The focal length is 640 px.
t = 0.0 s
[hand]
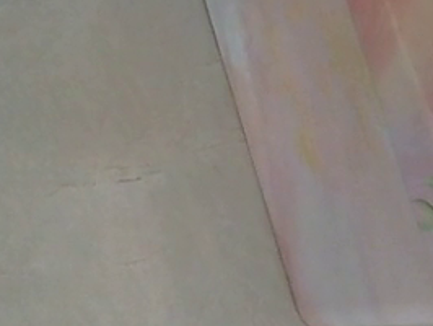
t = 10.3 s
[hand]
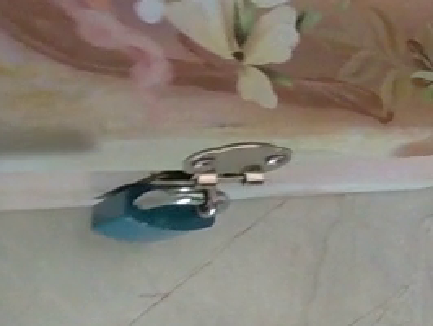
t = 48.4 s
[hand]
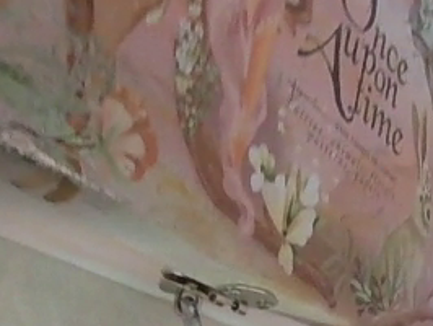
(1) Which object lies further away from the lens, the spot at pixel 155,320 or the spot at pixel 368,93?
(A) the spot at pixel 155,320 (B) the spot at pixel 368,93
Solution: (A)
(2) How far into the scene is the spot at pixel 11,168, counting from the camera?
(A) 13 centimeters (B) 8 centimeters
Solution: (A)
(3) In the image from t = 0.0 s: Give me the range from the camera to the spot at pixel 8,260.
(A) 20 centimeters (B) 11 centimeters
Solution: (A)
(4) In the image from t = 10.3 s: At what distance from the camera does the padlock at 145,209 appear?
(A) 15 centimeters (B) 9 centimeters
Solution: (A)
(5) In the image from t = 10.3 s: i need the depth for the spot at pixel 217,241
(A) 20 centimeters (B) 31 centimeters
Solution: (A)
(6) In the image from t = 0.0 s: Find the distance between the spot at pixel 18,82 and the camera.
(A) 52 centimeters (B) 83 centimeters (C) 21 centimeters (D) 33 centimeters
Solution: (C)
